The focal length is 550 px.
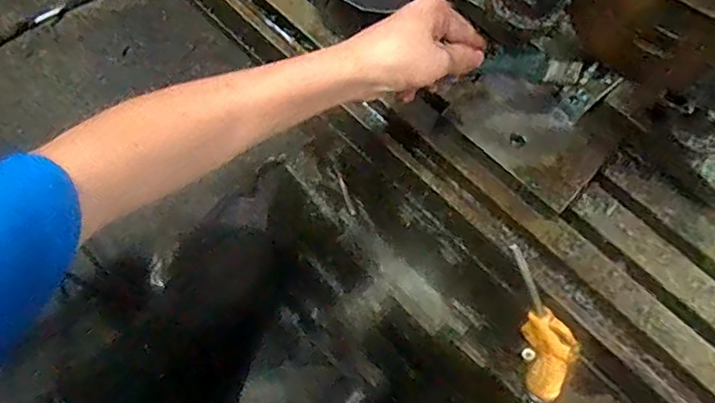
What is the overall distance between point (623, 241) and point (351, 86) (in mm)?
283

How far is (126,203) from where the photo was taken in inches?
13.61

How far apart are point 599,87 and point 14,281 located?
47.1 cm

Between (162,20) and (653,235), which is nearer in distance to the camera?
(653,235)

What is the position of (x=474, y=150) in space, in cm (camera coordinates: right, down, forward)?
(10.1, -4.5, 50.3)

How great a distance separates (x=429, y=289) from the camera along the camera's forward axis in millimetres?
629

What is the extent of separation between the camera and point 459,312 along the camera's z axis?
24.39 inches

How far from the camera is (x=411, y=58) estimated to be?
1.248ft

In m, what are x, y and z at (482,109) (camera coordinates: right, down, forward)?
(0.109, -0.082, 0.504)

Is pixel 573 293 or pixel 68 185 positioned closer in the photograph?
pixel 68 185

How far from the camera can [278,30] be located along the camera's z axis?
1.757ft

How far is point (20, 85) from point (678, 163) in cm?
165.2

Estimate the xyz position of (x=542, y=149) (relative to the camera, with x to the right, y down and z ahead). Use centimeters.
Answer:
(15.8, -4.6, 50.2)

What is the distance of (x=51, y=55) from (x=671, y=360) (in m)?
1.679

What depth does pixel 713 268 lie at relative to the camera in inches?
19.98

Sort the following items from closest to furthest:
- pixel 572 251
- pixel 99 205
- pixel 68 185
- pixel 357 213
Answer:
pixel 68 185, pixel 99 205, pixel 572 251, pixel 357 213

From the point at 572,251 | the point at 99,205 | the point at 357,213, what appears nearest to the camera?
the point at 99,205

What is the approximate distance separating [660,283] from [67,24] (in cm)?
164.5

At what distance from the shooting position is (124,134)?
1.061 feet

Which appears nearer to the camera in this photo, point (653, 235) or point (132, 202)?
point (132, 202)

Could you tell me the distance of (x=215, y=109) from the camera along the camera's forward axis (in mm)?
348

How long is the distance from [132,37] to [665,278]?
60.99 inches

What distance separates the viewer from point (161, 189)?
35.8 centimetres
